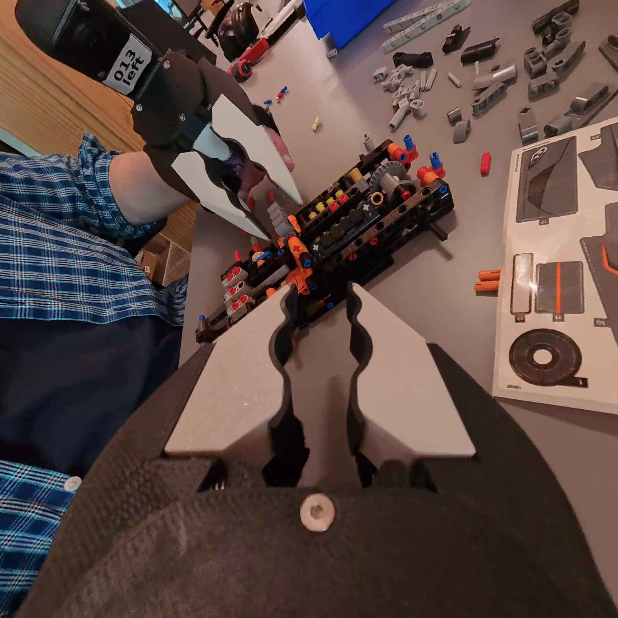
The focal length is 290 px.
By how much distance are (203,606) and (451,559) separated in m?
0.037

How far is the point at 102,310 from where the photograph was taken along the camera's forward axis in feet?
1.008

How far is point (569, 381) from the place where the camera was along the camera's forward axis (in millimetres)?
105

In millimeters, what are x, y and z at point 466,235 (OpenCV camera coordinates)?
(93, -43, 166)

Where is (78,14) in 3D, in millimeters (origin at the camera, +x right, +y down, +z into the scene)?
(-128, -165, 170)

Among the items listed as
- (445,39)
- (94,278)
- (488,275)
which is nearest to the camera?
(488,275)

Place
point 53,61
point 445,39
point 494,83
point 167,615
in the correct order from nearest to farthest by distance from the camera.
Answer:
point 167,615, point 494,83, point 445,39, point 53,61

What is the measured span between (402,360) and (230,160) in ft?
0.885

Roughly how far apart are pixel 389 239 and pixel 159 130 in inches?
8.26

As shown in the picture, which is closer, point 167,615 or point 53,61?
point 167,615

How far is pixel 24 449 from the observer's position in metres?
0.224

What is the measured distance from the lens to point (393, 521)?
47 mm

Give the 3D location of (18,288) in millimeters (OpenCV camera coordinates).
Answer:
(-253, -18, 265)

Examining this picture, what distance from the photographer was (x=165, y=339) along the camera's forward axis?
32.6 centimetres

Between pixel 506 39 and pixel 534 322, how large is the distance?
0.243 meters

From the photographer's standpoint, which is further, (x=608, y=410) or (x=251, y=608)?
(x=608, y=410)

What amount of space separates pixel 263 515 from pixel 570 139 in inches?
8.64

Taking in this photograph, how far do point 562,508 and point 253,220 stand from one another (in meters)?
0.234

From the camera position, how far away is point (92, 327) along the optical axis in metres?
0.293

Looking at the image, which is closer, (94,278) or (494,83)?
(494,83)

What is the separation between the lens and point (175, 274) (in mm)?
2465

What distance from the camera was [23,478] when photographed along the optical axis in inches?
8.35

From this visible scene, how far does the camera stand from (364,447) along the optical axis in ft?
0.239
